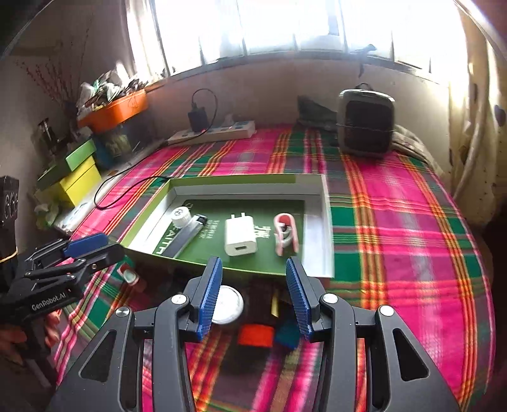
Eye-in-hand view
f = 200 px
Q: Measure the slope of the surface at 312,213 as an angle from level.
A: Around 4 degrees
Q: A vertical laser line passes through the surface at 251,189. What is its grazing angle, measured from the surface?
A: Around 10 degrees
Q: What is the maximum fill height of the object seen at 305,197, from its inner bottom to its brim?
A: Around 1.3 inches
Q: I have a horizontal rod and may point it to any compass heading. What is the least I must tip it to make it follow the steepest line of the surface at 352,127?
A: Around 84 degrees
